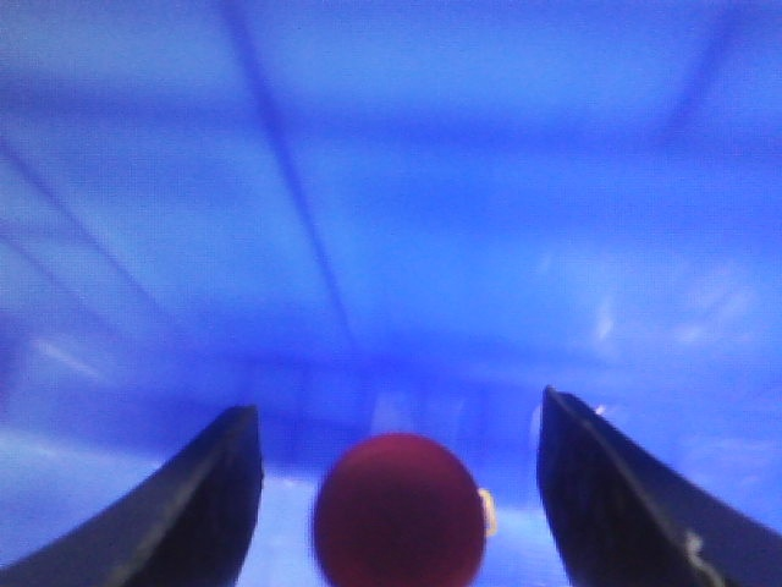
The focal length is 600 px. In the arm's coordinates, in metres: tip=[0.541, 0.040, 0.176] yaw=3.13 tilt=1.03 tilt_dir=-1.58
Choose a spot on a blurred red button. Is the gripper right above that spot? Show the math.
Blurred red button: at (394, 511)
Where the gripper would land: (403, 502)
Offset right in the picture ≈ -0.002 m
Offset up in the picture ≈ -0.002 m
Picture right, in the arm's axes = (cos(yaw), sin(yaw)) = (cos(3.13), sin(3.13)) = (-1.000, 0.012)
Picture up, in the arm's axes = (-sin(yaw), cos(yaw)) = (-0.012, -1.000)
Move = offset right * picture right + offset up * picture up = -0.002 * (-1.000, 0.012) + (-0.002) * (-0.012, -1.000) = (0.002, 0.002) m
Target = tip + move = (0.541, 0.040) + (0.002, 0.002) = (0.543, 0.042) m
Length of the move = sqrt(0.002^2 + 0.002^2) = 0.003 m
Lined up (within 0.02 m)? 0.003 < 0.02, so yes
